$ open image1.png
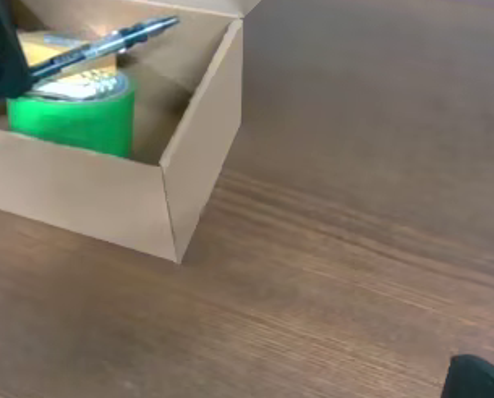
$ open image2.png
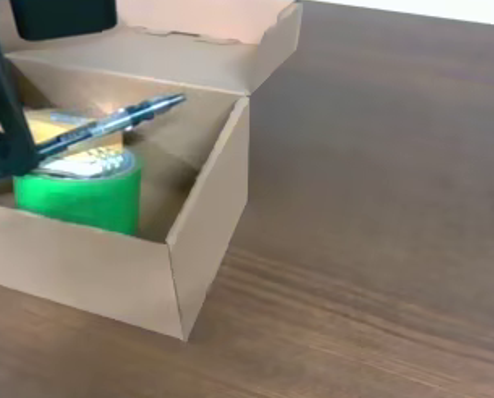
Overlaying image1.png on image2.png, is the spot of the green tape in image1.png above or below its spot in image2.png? above
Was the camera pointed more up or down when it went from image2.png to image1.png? down
